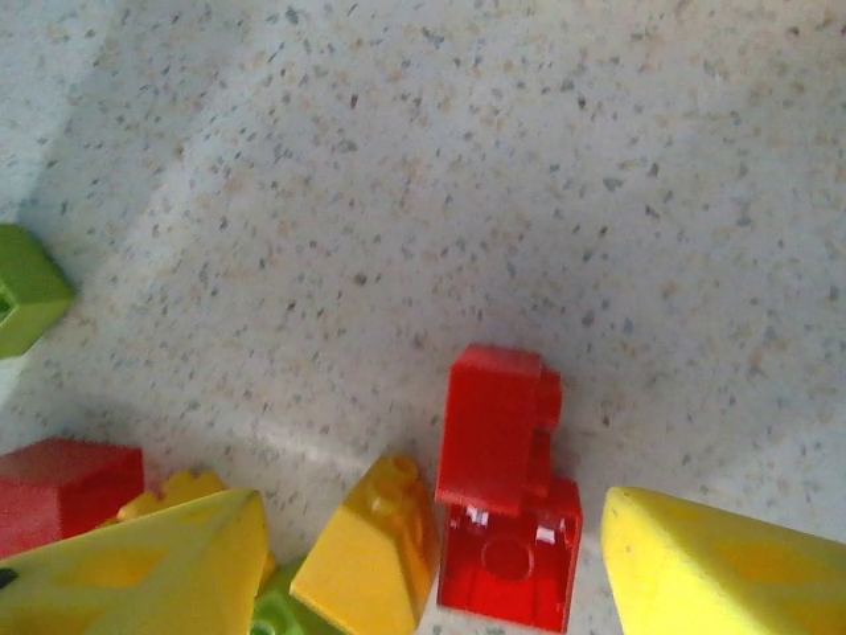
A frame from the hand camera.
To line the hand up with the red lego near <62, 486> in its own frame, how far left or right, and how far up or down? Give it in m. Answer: left 0.104 meters, down 0.033 meters
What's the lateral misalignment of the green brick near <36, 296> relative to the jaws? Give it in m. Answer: left 0.119 meters
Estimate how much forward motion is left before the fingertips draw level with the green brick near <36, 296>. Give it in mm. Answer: 74 millimeters
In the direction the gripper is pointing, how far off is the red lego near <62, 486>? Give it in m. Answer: 0.041 meters
